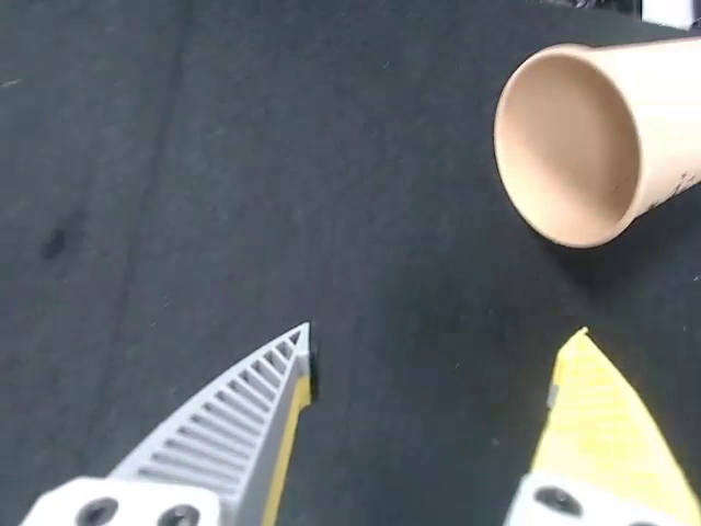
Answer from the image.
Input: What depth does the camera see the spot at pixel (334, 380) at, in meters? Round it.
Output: 0.20
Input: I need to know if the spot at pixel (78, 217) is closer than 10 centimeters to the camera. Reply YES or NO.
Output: NO.
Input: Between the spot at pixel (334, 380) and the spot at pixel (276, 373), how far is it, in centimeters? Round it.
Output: 9
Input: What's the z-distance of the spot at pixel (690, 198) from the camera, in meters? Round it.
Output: 0.23
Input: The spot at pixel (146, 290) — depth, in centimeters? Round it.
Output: 20
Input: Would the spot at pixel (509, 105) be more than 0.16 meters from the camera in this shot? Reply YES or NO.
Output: YES.
